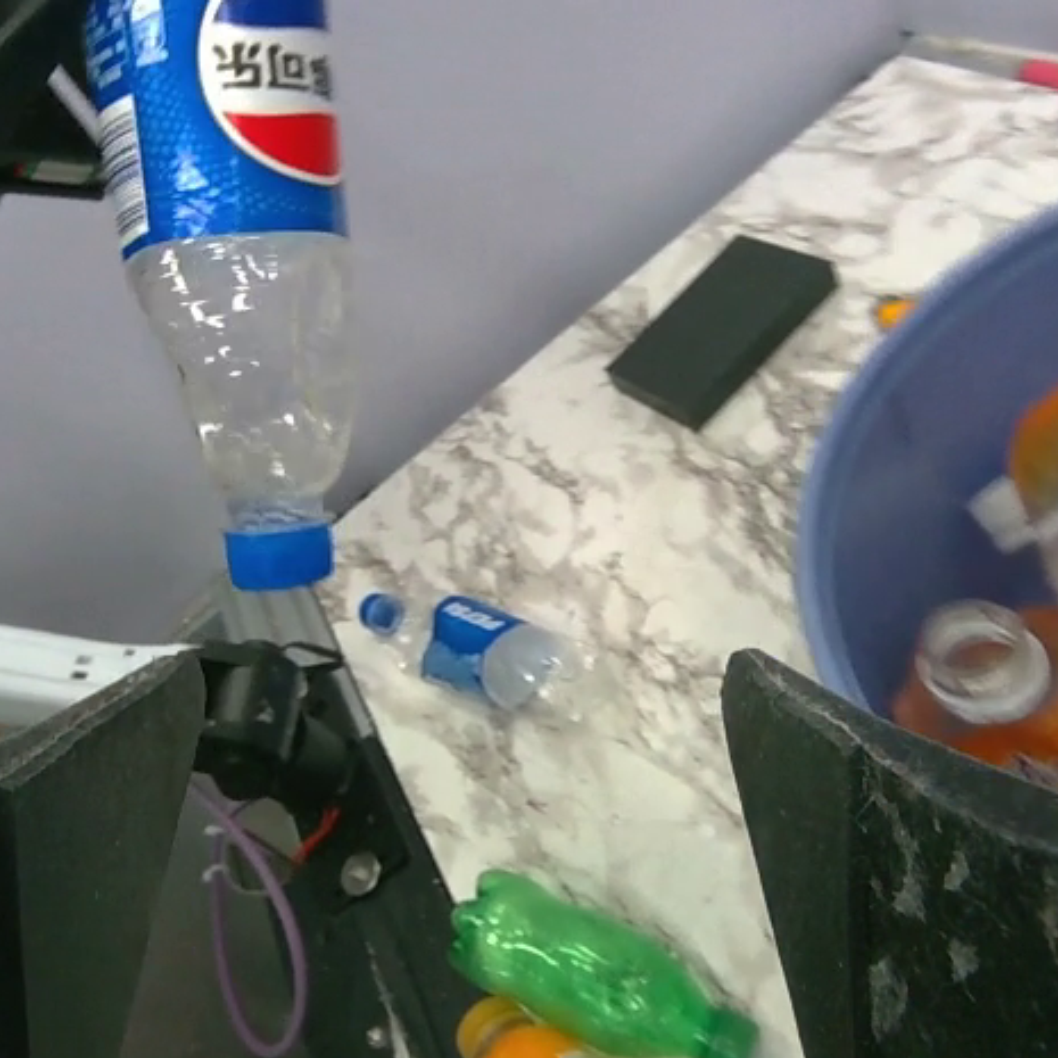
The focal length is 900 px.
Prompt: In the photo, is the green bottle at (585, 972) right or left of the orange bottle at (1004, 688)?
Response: left

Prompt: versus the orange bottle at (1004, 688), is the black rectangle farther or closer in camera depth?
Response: farther

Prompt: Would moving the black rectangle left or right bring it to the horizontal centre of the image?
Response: left

